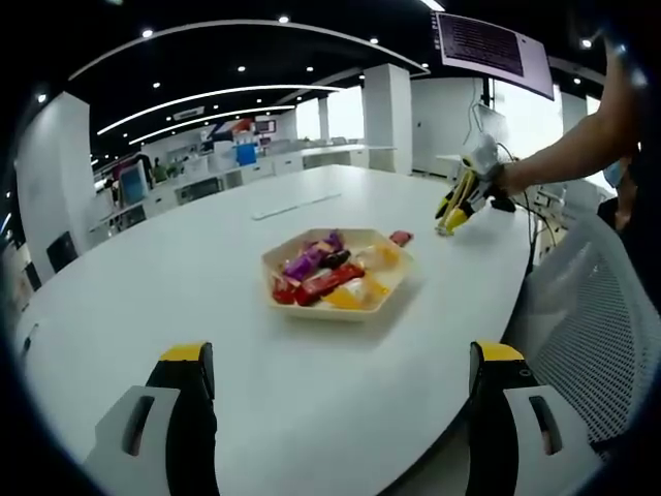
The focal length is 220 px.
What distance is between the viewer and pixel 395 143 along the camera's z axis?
3.680 meters

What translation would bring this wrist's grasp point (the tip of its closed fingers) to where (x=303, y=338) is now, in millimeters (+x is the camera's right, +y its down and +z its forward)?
(-37, 46, 103)

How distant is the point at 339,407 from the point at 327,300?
0.123 m

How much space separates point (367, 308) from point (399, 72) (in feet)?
15.531

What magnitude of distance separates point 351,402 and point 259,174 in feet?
8.413

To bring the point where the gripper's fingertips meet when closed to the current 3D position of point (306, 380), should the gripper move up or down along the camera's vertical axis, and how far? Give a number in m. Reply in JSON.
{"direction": "down", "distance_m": 0.072}

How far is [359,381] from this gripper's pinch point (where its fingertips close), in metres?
0.091

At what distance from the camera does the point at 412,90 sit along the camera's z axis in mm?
3905

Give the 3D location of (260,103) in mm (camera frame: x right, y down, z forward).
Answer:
(-2401, -4528, 5262)

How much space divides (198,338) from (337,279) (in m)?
0.200

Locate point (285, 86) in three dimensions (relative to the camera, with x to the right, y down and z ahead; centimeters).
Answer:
(-132.6, -409.4, 415.2)

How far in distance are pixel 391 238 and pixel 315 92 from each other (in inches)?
265.75

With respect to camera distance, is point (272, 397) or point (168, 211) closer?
point (272, 397)

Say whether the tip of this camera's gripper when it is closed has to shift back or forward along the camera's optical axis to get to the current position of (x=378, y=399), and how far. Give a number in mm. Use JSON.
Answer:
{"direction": "forward", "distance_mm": 35}

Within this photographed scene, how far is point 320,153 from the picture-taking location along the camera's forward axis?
285.7 cm

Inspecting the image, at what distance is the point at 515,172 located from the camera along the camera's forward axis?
11.92 inches

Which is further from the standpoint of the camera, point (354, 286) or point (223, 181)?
point (223, 181)

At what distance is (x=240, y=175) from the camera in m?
2.229

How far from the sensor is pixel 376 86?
3375mm

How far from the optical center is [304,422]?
14.2 cm

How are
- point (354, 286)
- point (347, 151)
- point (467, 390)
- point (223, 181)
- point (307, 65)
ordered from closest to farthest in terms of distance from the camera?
point (467, 390) < point (354, 286) < point (223, 181) < point (347, 151) < point (307, 65)

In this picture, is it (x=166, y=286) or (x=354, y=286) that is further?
(x=166, y=286)

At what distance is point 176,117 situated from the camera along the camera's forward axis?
152.83 inches

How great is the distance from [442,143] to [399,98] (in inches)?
54.46

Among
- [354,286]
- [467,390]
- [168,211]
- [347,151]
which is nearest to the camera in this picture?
[467,390]

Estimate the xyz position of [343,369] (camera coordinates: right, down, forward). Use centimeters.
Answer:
(0.4, 11.4, 19.1)

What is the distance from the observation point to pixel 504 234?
417 millimetres
